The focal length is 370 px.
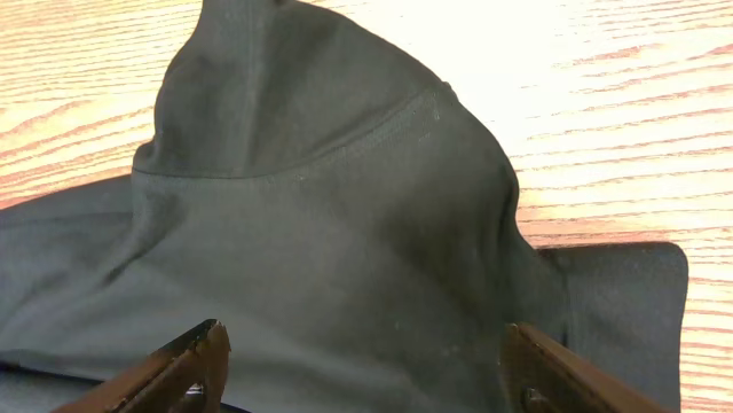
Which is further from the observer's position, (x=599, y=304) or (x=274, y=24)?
(x=274, y=24)

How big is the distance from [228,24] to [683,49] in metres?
0.26

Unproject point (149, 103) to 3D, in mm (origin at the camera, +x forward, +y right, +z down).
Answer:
(261, -151, -71)

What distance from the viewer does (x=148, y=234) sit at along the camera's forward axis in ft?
0.89

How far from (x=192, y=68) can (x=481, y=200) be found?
208mm

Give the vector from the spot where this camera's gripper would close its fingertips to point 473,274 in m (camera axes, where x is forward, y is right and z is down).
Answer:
(0.128, 0.066, 0.007)

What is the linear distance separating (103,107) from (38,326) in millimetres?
191

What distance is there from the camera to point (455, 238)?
0.22 metres

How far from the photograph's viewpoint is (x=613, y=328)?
0.683 ft

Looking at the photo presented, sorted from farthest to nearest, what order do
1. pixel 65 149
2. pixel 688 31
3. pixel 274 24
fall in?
pixel 65 149 > pixel 274 24 > pixel 688 31

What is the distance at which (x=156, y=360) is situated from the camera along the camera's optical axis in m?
0.07

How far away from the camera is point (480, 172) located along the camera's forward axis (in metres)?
0.22

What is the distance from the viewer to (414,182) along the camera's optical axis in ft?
0.74

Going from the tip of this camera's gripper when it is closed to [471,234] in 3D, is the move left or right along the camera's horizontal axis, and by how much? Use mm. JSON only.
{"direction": "right", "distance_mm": 64}

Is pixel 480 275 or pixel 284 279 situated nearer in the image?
pixel 480 275

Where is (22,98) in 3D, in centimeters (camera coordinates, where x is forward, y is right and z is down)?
(28.5, -26.4, -8.3)

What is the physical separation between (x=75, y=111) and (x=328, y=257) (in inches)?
8.74

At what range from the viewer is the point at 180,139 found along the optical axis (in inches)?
10.16

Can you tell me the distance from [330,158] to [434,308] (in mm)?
113

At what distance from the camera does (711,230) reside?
0.19 meters

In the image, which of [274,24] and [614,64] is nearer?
[614,64]

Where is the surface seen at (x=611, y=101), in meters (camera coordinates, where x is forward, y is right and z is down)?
(0.198, 0.133, -0.056)

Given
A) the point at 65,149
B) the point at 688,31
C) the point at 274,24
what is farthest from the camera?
the point at 65,149

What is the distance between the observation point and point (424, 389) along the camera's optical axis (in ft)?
0.77

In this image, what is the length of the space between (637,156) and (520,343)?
0.17 meters

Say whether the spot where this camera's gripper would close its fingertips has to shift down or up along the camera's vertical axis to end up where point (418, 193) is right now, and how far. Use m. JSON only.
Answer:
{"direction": "up", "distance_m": 0.042}

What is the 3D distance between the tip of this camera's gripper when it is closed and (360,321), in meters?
0.15
